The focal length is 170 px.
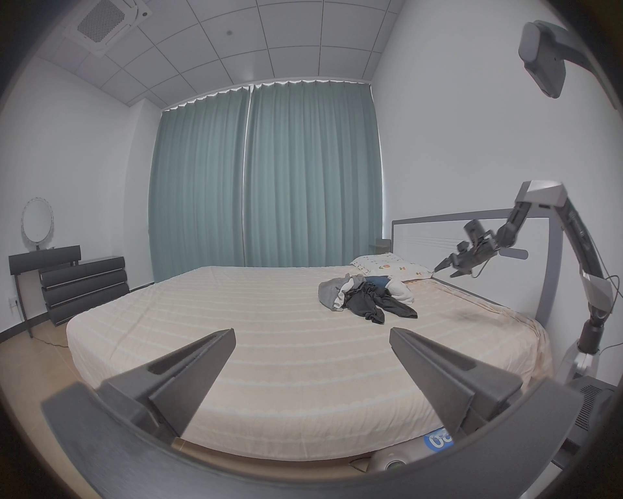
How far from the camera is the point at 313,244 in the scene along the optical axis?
2.004 metres

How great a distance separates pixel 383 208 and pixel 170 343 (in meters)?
2.193

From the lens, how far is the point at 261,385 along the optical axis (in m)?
0.322

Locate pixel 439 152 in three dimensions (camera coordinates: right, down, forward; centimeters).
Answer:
(87.5, -65.9, 87.3)

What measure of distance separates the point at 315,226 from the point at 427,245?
1.228 m

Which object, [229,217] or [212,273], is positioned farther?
[229,217]

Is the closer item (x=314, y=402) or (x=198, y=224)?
(x=314, y=402)

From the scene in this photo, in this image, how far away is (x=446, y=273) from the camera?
2.888 ft

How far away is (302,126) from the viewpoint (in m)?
1.833

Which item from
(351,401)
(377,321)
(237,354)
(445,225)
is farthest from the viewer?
(445,225)

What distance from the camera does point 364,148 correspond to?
1.872 metres

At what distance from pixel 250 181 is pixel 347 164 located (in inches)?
47.17

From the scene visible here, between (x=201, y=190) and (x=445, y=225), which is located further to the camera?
(x=201, y=190)

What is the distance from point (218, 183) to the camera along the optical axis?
1907 millimetres

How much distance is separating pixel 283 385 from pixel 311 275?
1006 mm

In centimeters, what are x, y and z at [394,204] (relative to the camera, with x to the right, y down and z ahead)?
(88.3, -47.4, 164.9)

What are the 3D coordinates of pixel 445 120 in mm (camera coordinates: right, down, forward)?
(871, -838, 736)

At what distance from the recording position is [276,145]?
1862 mm

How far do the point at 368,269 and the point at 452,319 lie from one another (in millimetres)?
790

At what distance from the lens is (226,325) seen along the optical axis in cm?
57.4

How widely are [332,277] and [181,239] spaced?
210.8 cm

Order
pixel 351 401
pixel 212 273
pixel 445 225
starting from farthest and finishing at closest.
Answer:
1. pixel 212 273
2. pixel 445 225
3. pixel 351 401

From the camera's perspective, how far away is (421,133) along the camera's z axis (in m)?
1.028
